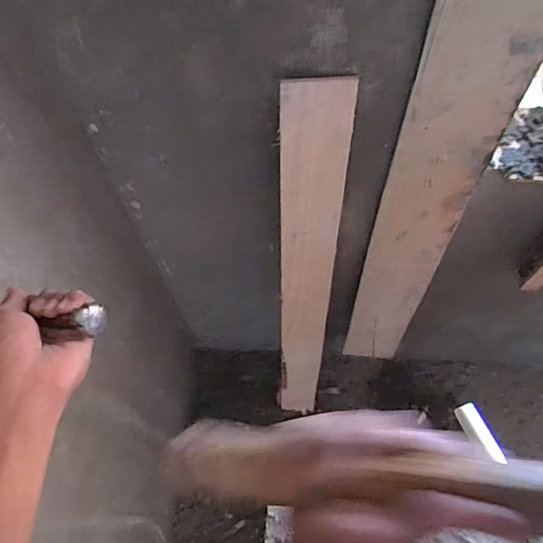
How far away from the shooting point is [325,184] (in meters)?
0.721

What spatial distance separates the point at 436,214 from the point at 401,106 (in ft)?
0.753

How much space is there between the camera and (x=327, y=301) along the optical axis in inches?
38.34

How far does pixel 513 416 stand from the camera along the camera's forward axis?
1456 mm

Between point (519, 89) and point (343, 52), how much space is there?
0.719 feet

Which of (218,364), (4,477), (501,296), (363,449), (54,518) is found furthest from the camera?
(218,364)

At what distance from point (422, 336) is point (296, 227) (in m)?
0.892

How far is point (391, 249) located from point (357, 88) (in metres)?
0.380

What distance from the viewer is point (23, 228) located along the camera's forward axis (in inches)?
22.94

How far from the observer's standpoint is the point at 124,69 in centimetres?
61.3

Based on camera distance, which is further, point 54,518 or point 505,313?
point 505,313

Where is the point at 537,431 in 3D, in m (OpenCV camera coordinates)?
(0.771, 0.463, 1.369)

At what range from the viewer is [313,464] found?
251 millimetres

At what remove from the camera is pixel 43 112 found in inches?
23.06

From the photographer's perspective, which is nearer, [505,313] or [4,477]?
[4,477]

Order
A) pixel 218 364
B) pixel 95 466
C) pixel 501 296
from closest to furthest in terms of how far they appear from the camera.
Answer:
pixel 95 466, pixel 501 296, pixel 218 364

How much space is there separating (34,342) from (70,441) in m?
0.449

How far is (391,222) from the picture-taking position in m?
0.849

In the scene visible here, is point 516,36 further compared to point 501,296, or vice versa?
point 501,296

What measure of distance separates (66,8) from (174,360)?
91.1 centimetres

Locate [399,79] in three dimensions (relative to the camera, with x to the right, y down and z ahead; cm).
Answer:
(16.0, -24.1, 59.3)

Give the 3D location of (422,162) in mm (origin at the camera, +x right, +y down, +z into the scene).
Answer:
(224, -162, 704)

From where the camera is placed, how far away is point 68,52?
575 millimetres
